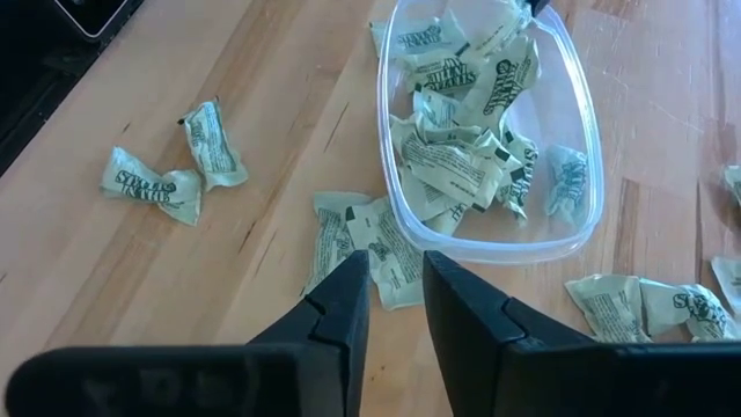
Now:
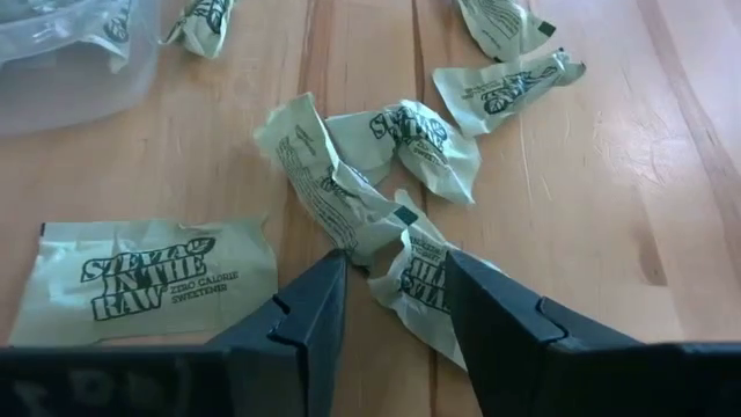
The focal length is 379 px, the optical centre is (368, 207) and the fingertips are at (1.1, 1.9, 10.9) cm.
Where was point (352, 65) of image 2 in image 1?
[651, 238]
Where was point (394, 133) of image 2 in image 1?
[691, 310]
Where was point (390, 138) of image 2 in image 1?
[687, 311]
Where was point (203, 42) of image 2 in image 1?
[569, 215]
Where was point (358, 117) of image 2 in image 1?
[665, 289]
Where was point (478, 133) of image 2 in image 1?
out of view
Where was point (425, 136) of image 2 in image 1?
[716, 321]
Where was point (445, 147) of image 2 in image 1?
[725, 331]
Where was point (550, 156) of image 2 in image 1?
out of view
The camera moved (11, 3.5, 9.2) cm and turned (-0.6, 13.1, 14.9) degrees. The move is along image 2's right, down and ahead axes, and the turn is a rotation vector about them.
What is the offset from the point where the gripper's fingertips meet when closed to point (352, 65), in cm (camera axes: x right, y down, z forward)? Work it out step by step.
Match in image 1: (651, 238)
Lens distortion: small
Corrected for the turn = (651, 238) rotated by (0.6, -13.1, -14.9) degrees = (533, 176)
Disparity in x = 533 - 352 = 181 px
Pixels from centre = 533 - 368 = 165 px
Depth = (focal length * move right - pixels from centre * move ahead) / disparity = (379 * 11 - 165 * 9.2) / 181 = (4169 - 1518) / 181 = 2651 / 181 = 14.6 cm
Right of the camera = (x - centre x) * depth / focal length = (352 - 368) * 14.6 / 379 = -0.6 cm
Down from the camera = (y - centre y) * depth / focal length = (65 - 207) * 14.6 / 379 = -5.5 cm
Offset = (right, down, depth) - fingertips = (-0.6, -5.5, 14.6) - (1.1, 1.9, 10.9) = (-1.7, -7.4, 3.7) cm
Between the fingers? no
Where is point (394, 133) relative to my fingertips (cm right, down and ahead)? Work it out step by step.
Match in image 1: (691, 310)
Lens distortion: small
Corrected for the turn = (691, 310) rotated by (0.6, -13.1, -14.9) degrees = (576, 228)
Disparity in x = 576 - 394 = 182 px
Pixels from centre = 576 - 368 = 208 px
Depth = (focal length * move right - pixels from centre * move ahead) / disparity = (379 * 11 - 208 * 9.2) / 182 = (4169 - 1913.6) / 182 = 2255.4 / 182 = 12.4 cm
Right of the camera = (x - centre x) * depth / focal length = (394 - 368) * 12.4 / 379 = 0.9 cm
Down from the camera = (y - centre y) * depth / focal length = (133 - 207) * 12.4 / 379 = -2.4 cm
Offset = (right, down, depth) - fingertips = (0.9, -2.4, 12.4) - (1.1, 1.9, 10.9) = (-0.2, -4.3, 1.5) cm
Between the fingers? no
